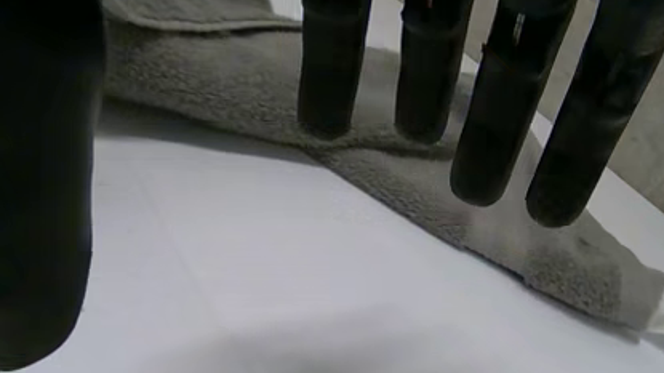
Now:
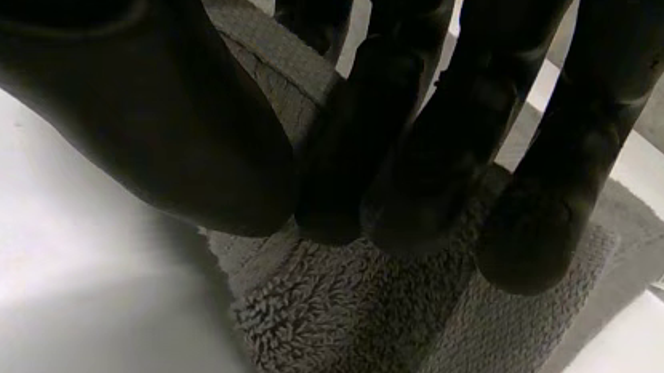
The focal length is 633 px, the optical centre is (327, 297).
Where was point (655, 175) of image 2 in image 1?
out of view
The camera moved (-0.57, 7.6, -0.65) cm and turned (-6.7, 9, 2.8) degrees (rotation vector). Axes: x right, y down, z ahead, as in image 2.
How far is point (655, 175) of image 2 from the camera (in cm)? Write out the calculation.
Same point in image 1: out of view, so can't triangulate
Depth ≈ 52.6 cm
